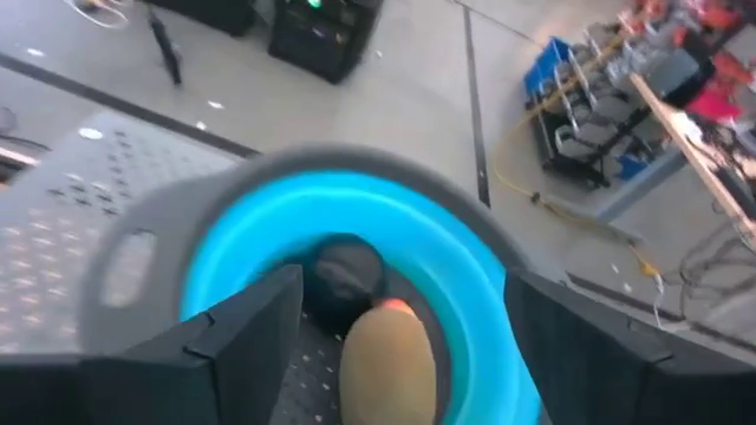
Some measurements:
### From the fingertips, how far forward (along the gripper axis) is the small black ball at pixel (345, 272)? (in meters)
0.108m

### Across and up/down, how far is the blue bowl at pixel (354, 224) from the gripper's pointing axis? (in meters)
0.024m to the left and 0.038m down

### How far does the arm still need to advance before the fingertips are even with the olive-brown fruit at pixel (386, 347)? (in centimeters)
6.7cm

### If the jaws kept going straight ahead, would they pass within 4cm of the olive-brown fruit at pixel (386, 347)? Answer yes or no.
no

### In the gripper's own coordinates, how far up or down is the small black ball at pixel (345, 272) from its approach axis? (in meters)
0.058m down

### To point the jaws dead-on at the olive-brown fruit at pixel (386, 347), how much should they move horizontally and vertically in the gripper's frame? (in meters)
0.005m to the left and 0.080m down

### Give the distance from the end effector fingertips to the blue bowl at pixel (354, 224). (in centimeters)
14.2cm

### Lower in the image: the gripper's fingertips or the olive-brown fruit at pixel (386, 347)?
the olive-brown fruit at pixel (386, 347)

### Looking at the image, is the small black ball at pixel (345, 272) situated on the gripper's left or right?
left

